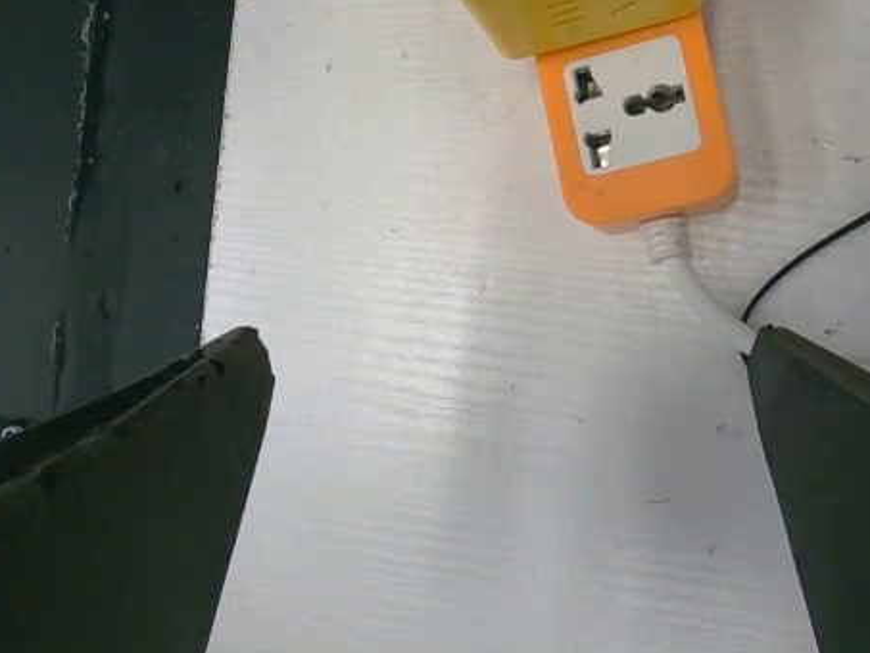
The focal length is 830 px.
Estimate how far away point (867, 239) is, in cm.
24.1
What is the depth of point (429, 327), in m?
0.28
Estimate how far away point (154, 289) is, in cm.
30.5
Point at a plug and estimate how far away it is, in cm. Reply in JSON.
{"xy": [627, 87], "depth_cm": 23.1}
